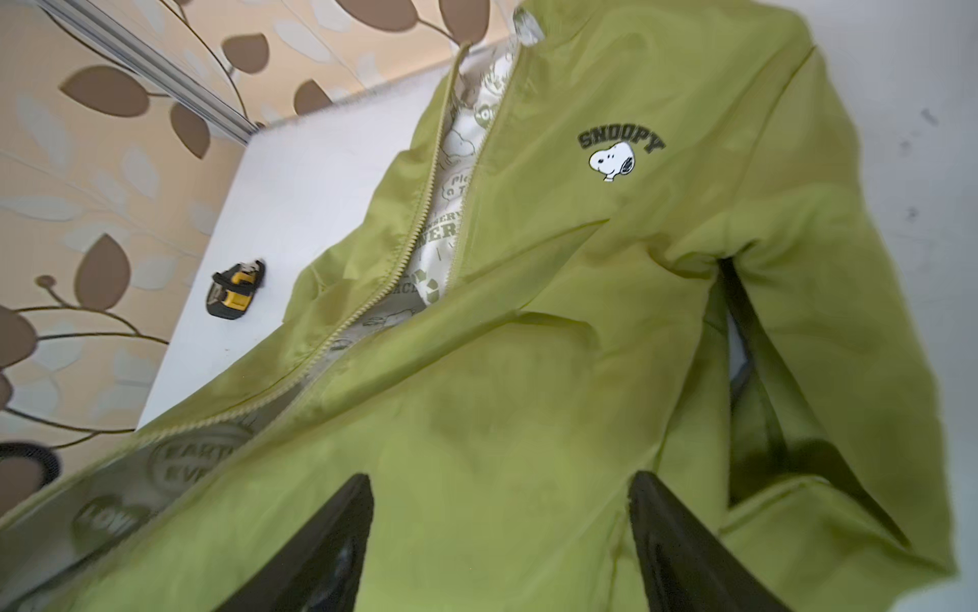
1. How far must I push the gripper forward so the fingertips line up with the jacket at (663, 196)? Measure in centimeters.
16.7 cm
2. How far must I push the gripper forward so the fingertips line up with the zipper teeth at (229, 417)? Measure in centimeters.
10.8 cm
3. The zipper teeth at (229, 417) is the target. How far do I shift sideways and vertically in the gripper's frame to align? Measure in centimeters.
left: 17.7 cm and down: 8.0 cm
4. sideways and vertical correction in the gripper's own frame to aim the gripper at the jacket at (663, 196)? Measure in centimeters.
right: 11.0 cm and up: 4.2 cm
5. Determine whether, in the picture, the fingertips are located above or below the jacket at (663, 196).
below
